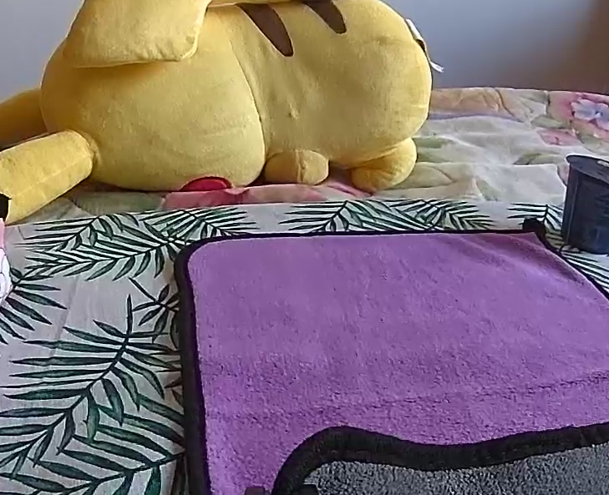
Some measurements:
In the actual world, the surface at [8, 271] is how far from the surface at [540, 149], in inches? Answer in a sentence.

The distance from the surface at [8, 271] to the surface at [540, 149] is 26.7 in.

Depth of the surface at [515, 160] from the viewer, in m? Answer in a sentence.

The depth of the surface at [515, 160] is 0.758 m.

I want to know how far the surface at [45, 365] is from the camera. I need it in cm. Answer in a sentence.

The surface at [45, 365] lies at roughly 29.4 cm from the camera.

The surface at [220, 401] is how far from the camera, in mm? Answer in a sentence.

The surface at [220, 401] is at a depth of 269 mm.

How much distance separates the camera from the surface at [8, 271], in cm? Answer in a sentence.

In camera coordinates, the surface at [8, 271] has a depth of 34.9 cm.

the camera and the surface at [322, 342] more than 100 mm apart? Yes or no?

Yes.

